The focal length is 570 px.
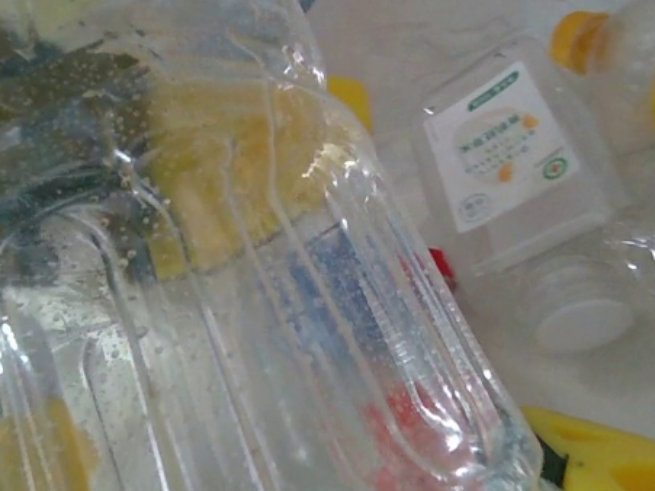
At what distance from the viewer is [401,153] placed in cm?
41.2

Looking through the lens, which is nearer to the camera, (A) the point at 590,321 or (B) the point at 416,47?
(A) the point at 590,321

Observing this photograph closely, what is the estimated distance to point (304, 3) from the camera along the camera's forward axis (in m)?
0.72

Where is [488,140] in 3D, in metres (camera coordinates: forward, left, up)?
(0.289, -0.080, 0.053)

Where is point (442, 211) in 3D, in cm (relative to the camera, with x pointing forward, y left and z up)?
(28.5, -5.6, 1.7)

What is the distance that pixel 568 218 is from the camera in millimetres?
238

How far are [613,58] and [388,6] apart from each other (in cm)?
30.6

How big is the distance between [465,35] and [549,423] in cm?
39.8

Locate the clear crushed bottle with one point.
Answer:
(195,310)

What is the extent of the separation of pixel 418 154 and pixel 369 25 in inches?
10.77

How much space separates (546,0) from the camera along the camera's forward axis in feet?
1.28

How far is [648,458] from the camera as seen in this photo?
74 millimetres

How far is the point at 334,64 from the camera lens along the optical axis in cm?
54.6

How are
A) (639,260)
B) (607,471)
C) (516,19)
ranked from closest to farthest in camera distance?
(607,471) < (639,260) < (516,19)

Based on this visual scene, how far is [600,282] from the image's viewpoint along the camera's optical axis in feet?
0.74

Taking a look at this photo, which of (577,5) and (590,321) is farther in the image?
(577,5)

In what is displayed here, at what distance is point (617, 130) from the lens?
300 millimetres

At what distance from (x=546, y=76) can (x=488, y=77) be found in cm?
3.3
